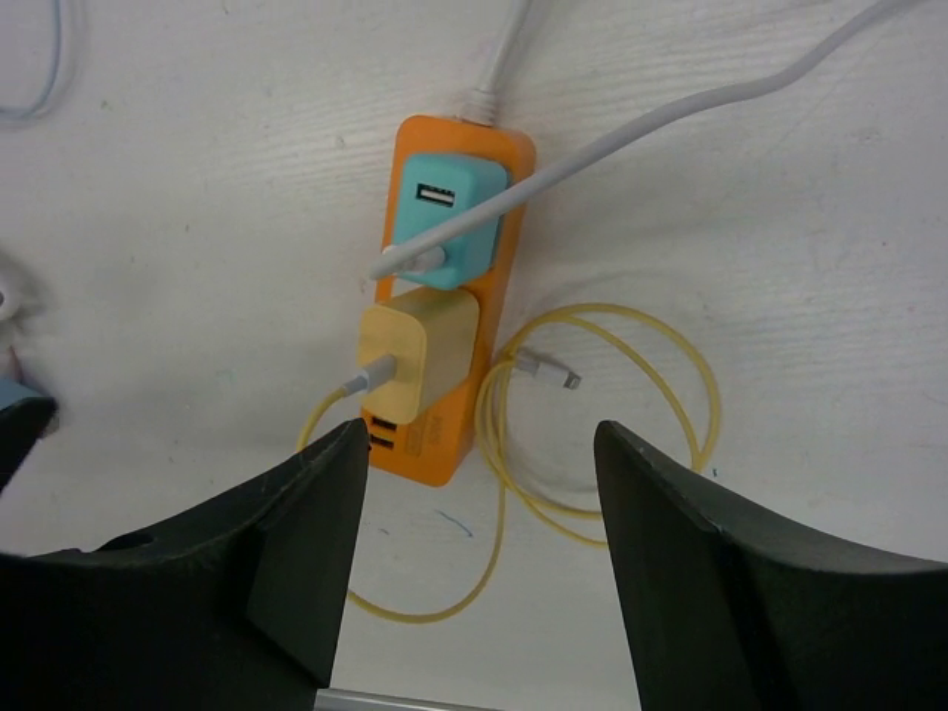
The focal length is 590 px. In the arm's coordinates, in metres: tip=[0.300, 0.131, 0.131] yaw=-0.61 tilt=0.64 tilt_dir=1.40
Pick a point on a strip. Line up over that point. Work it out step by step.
Strip: at (433, 451)
Going straight down, the gripper lands at: (565, 328)
Gap right in the image ~ -0.053 m
Gap up in the image ~ -0.055 m
Image right, in the arm's axes = (cos(yaw), sin(yaw)) = (cos(-0.61), sin(-0.61)) = (0.820, -0.573)
Image up, in the arm's axes = (-sin(yaw), cos(yaw)) = (0.573, 0.820)
Move = gap right * image right + gap up * image up = -0.053 * (0.820, -0.573) + (-0.055) * (0.573, 0.820) = (-0.075, -0.015) m
New position = tip + move = (0.300, 0.131) + (-0.075, -0.015) = (0.225, 0.116) m
Length of the move = sqrt((-0.075)**2 + (-0.015)**2) = 0.076 m
Lined up before the move (within 0.02 m)? 0.076 >= 0.02, so no
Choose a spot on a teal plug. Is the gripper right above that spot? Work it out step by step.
Teal plug: at (445, 217)
Going straight down, the gripper lands at: (565, 328)
Gap right in the image ~ -0.025 m
Gap up in the image ~ 0.051 m
Image right, in the arm's axes = (cos(yaw), sin(yaw)) = (cos(-0.61), sin(-0.61)) = (0.820, -0.573)
Image up, in the arm's axes = (-sin(yaw), cos(yaw)) = (0.573, 0.820)
Move = gap right * image right + gap up * image up = -0.025 * (0.820, -0.573) + 0.051 * (0.573, 0.820) = (0.009, 0.056) m
New position = tip + move = (0.300, 0.131) + (0.009, 0.056) = (0.309, 0.187) m
Length of the move = sqrt(0.009**2 + 0.056**2) = 0.057 m
Lined up (within 0.02 m)? 0.057 >= 0.02, so no
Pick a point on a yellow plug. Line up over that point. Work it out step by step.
Yellow plug: at (416, 356)
Going straight down, the gripper lands at: (565, 328)
Gap right in the image ~ -0.037 m
Gap up in the image ~ 0.004 m
Image right, in the arm's axes = (cos(yaw), sin(yaw)) = (cos(-0.61), sin(-0.61)) = (0.820, -0.573)
Image up, in the arm's axes = (-sin(yaw), cos(yaw)) = (0.573, 0.820)
Move = gap right * image right + gap up * image up = -0.037 * (0.820, -0.573) + 0.004 * (0.573, 0.820) = (-0.028, 0.024) m
New position = tip + move = (0.300, 0.131) + (-0.028, 0.024) = (0.272, 0.155) m
Length of the move = sqrt((-0.028)**2 + 0.024**2) = 0.037 m
Lined up before the move (within 0.02 m)? 0.037 >= 0.02, so no
